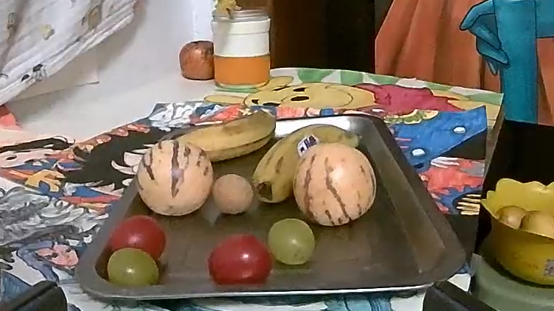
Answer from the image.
Question: Suppose the red tomato at (x=240, y=259) gets packed so it sits right over the large tan round fruit at (x=334, y=189). In the photo, does the red tomato at (x=240, y=259) move right or left?
(A) right
(B) left
Answer: (A)

Question: If the red tomato at (x=240, y=259) were spun around to face directly away from the large tan round fruit at (x=334, y=189), which side of the picture would it be facing, right or left?
(A) left
(B) right
Answer: (A)

Question: With the camera turning leftward, would whatever is at the centre of the current view leave the shot earlier or later than the metal tray at (x=404, y=245)?
(A) later
(B) earlier
Answer: (A)

